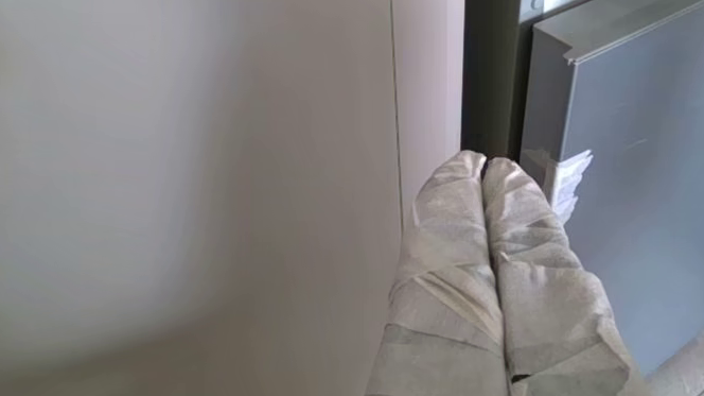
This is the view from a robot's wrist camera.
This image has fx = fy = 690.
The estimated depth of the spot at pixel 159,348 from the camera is 55.3 cm.
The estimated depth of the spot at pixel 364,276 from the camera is 64.3 cm.
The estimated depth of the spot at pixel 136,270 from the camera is 49.2 cm.
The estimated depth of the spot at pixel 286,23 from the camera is 43.7 cm.
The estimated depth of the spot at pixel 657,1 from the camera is 54.4 cm.
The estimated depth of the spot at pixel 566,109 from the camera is 52.0 cm.
